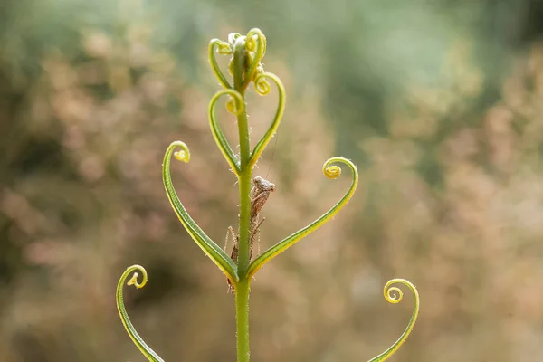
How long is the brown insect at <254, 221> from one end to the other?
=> 2.1 centimeters
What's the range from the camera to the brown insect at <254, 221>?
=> 15.6 centimeters
